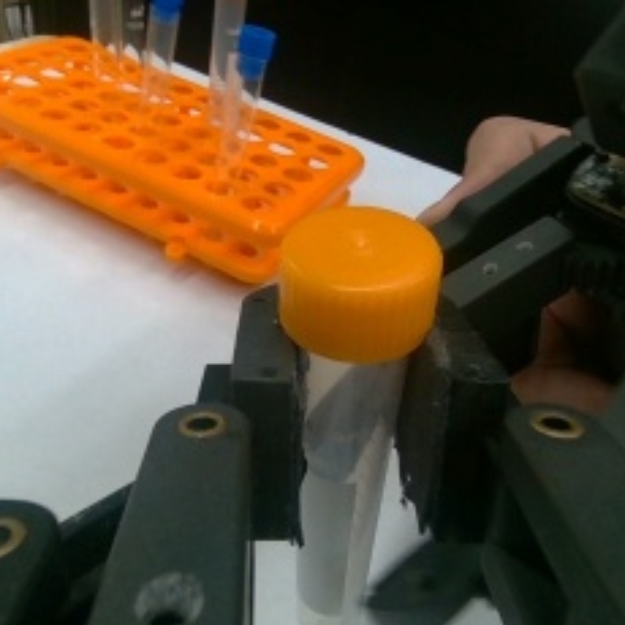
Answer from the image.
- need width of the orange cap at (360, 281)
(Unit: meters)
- 0.024 meters
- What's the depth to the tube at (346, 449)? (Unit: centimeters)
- 9.4 centimeters
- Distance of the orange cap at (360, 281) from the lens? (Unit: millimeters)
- 82 millimeters
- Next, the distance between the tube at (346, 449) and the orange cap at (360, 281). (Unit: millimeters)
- 29 millimeters
